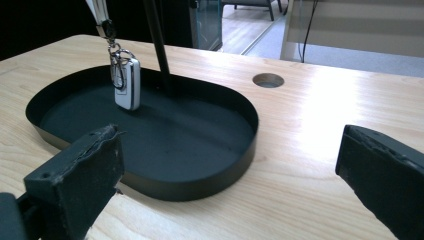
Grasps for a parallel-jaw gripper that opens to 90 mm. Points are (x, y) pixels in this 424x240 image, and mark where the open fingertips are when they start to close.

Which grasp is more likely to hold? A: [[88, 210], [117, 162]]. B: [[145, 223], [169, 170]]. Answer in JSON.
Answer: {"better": "B", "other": "misses"}

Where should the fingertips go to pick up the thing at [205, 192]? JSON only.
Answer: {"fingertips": [[221, 166], [231, 203]]}

